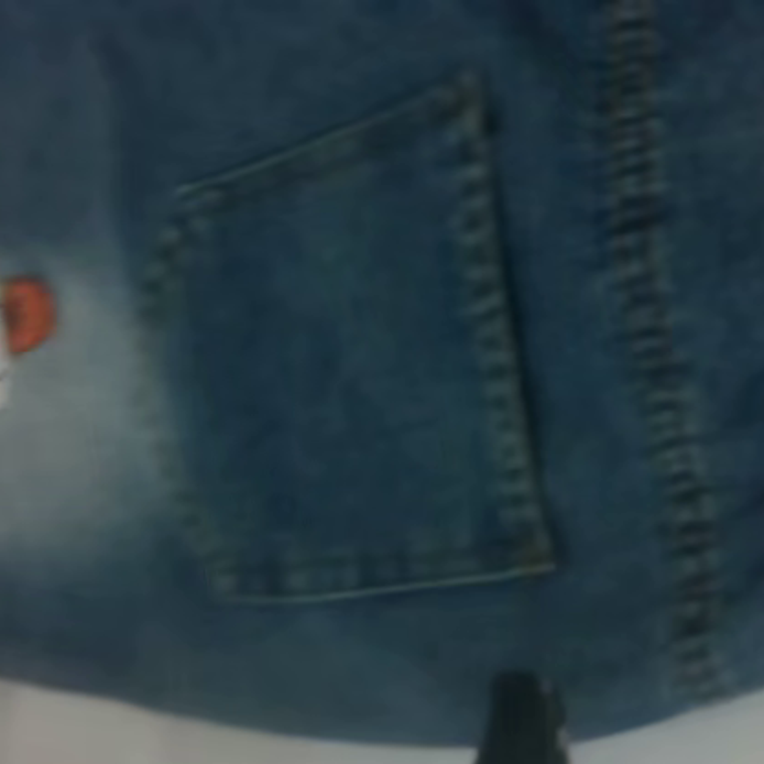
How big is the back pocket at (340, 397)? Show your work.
Actual size ≈ 12.6 cm
Endpoints: (303, 144), (370, 592)
Size in pixels = sqrt((370 - 303)^2 + (592 - 144)^2) = 453 px
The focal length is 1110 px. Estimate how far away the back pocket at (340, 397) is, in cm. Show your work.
Distance from the camera = focal length * actual size / size in pixels = 1110 * 12.6 / 453 = 30.9 cm
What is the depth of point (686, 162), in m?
0.244
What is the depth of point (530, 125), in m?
0.268
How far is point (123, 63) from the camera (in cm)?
35.1
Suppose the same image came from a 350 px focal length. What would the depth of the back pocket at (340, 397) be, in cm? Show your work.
Distance from the camera = focal length * actual size / size in pixels = 350 * 12.6 / 453 = 9.7 cm
